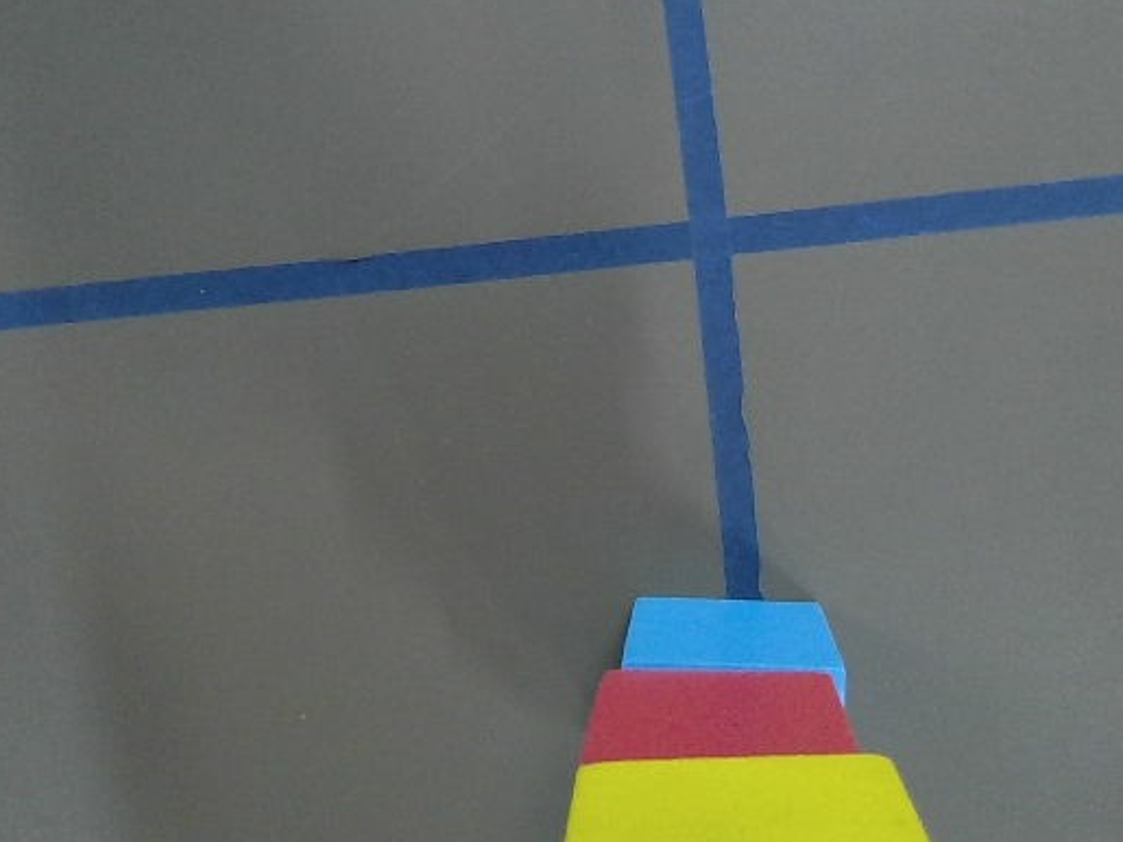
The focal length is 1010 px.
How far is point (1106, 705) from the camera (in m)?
0.274
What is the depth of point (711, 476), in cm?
27.2
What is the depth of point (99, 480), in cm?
27.6
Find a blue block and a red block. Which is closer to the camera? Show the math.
Blue block: at (674, 631), depth ≈ 24.7 cm
Red block: at (650, 712), depth ≈ 19.5 cm
Depths: 19.5 < 24.7
Closer: red block
